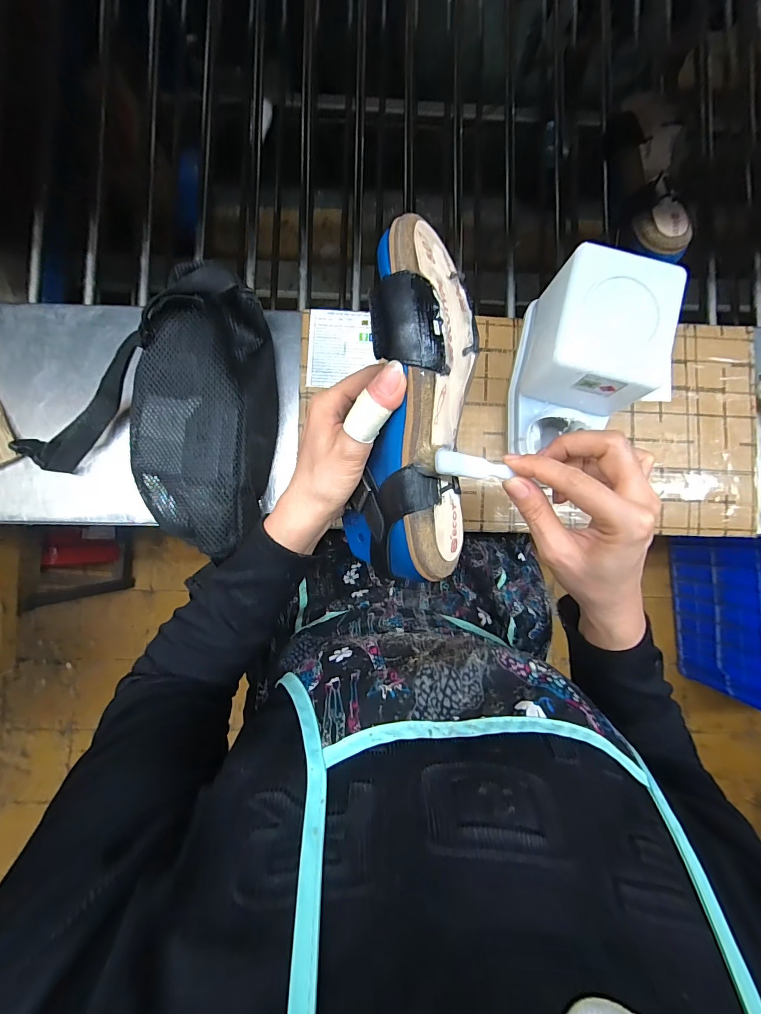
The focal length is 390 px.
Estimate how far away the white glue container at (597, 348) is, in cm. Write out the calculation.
Edge pixels: (597, 244), (597, 430)
Physical span parallel to the image plane ≈ 17.7 cm
Span in the image = 430 - 244 = 186 px
Depth = focal length * physical span / span in the image = 390 * 17.7 / 186 = 37.1 cm
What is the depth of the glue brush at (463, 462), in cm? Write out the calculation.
Edge pixels: (417, 456), (512, 477)
Physical span parallel to the image plane ≈ 5.7 cm
Span in the image = sqrt((512 - 417)^2 + (477 - 456)^2) = 97 px
Depth = focal length * physical span / span in the image = 390 * 5.7 / 97 = 22.9 cm
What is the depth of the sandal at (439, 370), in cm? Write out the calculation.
Edge pixels: (426, 221), (397, 580)
Physical span parallel to the image plane ≈ 22.6 cm
Span in the image = sqrt((426 - 397)^2 + (580 - 221)^2) = 360 px
Depth = focal length * physical span / span in the image = 390 * 22.6 / 360 = 24.5 cm
